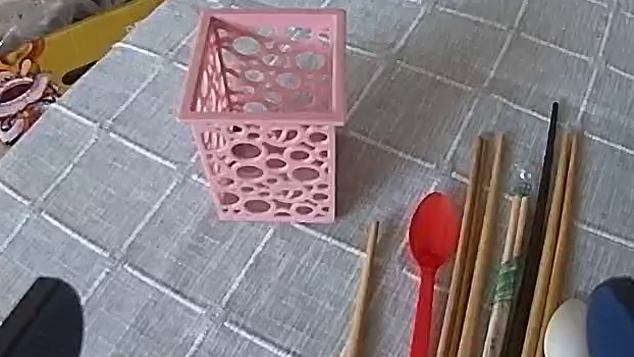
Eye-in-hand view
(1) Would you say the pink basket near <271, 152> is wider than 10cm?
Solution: no
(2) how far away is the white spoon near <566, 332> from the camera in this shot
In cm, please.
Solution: approx. 30.1cm
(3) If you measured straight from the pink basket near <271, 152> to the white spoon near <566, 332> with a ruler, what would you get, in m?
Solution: approx. 0.182m
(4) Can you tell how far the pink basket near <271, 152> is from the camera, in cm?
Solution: approx. 30.9cm
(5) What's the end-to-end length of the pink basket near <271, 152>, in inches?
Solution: approx. 4.7in
